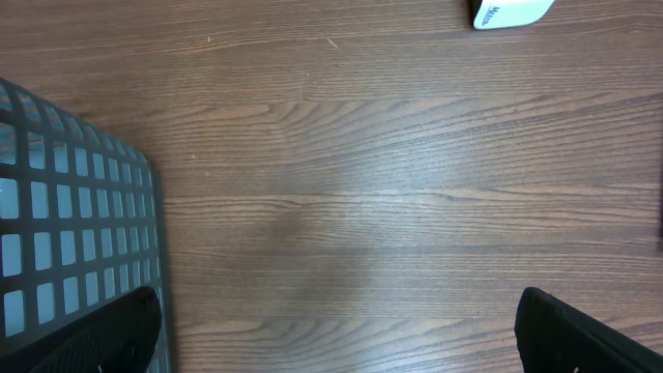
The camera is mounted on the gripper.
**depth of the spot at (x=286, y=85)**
Looks like 45.6 cm.

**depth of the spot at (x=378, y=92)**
Looks like 44.8 cm.

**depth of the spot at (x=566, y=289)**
Looks like 41.5 cm.

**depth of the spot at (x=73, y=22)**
Looks like 48.2 cm.

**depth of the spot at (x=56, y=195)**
Looks like 25.1 cm.

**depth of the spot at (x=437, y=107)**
Looks like 44.2 cm.

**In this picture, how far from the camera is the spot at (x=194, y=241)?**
Looks like 44.7 cm.

